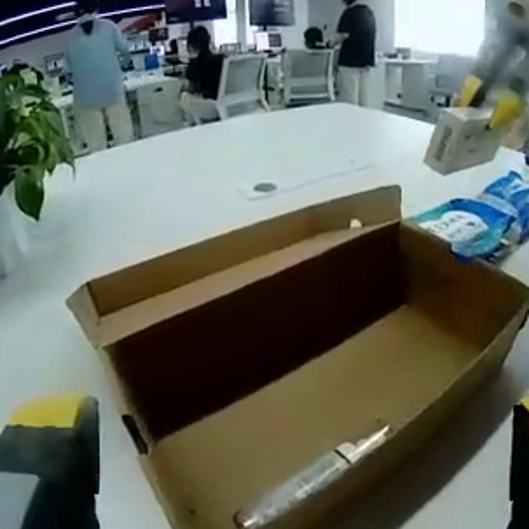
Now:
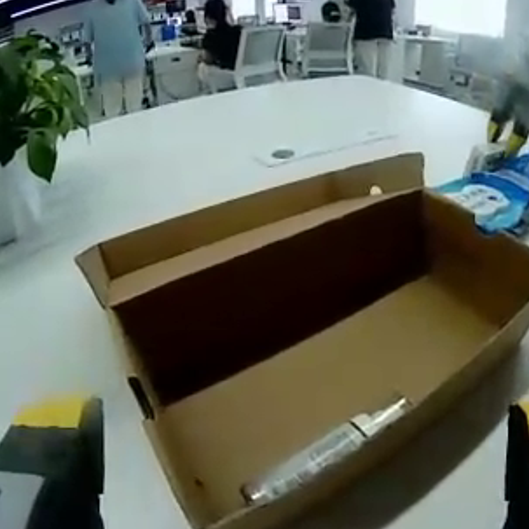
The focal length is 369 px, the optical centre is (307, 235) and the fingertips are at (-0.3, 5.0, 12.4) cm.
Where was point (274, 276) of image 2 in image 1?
[257, 314]
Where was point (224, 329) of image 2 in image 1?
[211, 365]
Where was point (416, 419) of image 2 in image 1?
[398, 446]
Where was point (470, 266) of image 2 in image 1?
[448, 294]
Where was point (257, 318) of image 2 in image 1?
[243, 354]
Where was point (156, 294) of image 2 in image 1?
[144, 334]
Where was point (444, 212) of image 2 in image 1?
[421, 243]
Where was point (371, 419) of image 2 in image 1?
[355, 447]
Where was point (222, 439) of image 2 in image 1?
[214, 470]
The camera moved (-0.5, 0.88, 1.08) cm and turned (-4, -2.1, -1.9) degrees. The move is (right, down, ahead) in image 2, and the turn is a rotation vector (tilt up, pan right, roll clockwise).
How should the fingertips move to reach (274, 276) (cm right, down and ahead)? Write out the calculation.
In image 1: (257, 314)
Lens distortion: small
Corrected for the turn = (257, 314) rotated by (4, 2.1, 1.9) degrees = (269, 286)
Disparity in y = 286 − 276 = 10 px
Pixels from centre = 286 − 235 = 51 px
Depth = (focal length × move down − pixels from centre × move ahead) / disparity = (369 × 0.88 − 51 × 1.08) / 10 = (324.72 − 55.08) / 10 = 269.64 / 10 = 27.0 cm
Right of the camera = (x − centre x) × depth / focal length = (274 − 307) × 27.0 / 369 = -2.4 cm
Down from the camera = (y − centre y) × depth / focal length = (276 − 235) × 27.0 / 369 = 3.0 cm
From the fingertips = (right, down, depth) − fingertips = (-2.4, 3.0, 27.0) − (-0.3, 5.0, 12.4) = (-2.1, -2.0, 14.6) cm
Would closing now pinch that exact spot? no
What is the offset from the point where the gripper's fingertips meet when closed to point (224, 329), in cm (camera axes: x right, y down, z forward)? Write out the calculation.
In image 1: (211, 365)
Lens distortion: too large to triangulate
Depth by eye ≈ 26.5 cm
Right of the camera ≈ -6.2 cm
Down from the camera ≈ 7.0 cm
From the fingertips = (right, down, depth) − fingertips = (-6.2, 7.0, 26.5) − (-0.3, 5.0, 12.4) = (-5.9, 2.0, 14.1) cm
Would closing now pinch that exact spot? no
